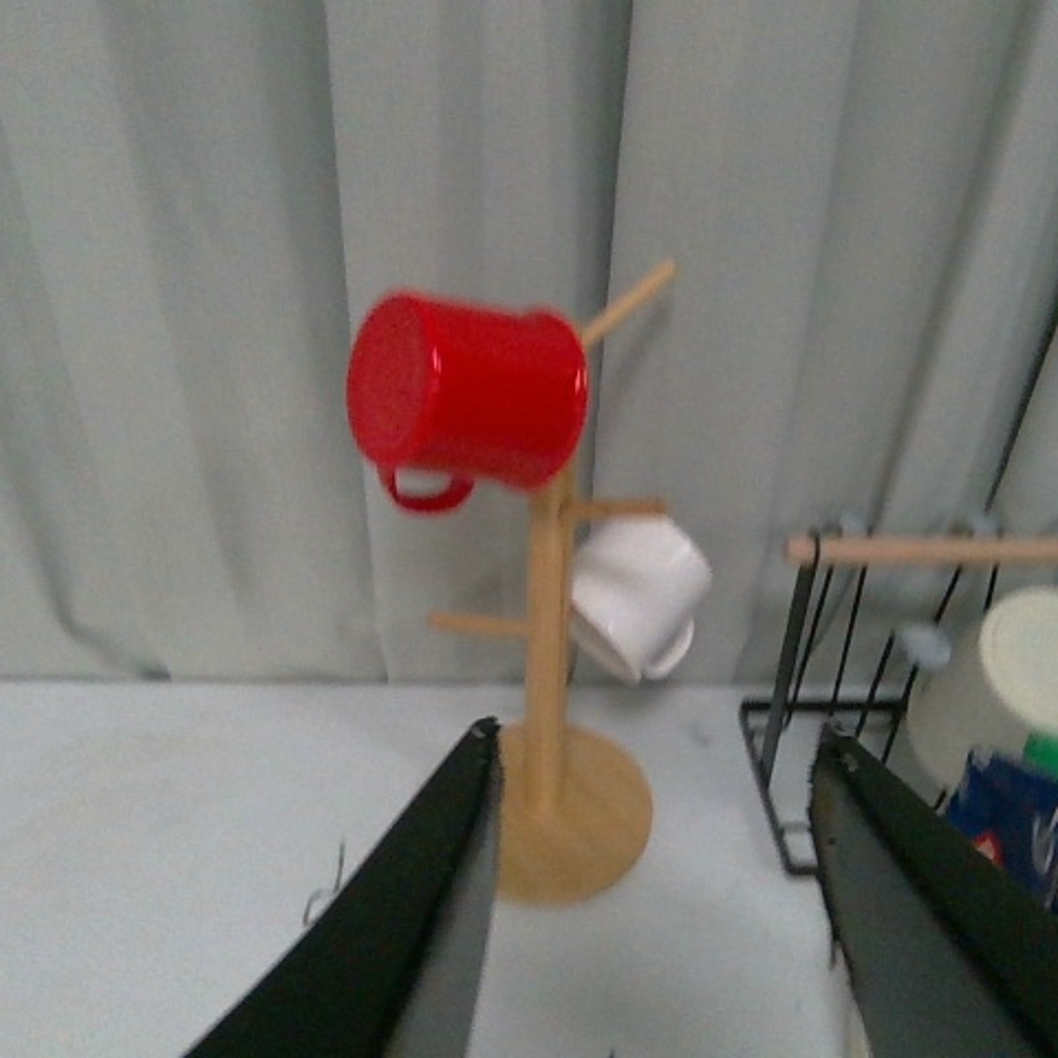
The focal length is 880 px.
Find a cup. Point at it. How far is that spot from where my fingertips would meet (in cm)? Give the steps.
Where the fingertips would meet: at (636, 728), depth ≈ 10.2 cm
Cup: at (463, 391), depth ≈ 31.2 cm
Forward = object depth - fingertip depth = 31.2 - 10.2 = 21.0 cm
Right of the fingertips ≈ -4.3 cm
Down from the fingertips ≈ -7.5 cm
Distance = √(forward² + right² + down²) = √(21.0² + (-4.3)² + (-7.5)²) = 22.7 cm
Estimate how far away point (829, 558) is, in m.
0.437
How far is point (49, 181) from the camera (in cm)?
37.4
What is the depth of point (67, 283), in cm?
40.0
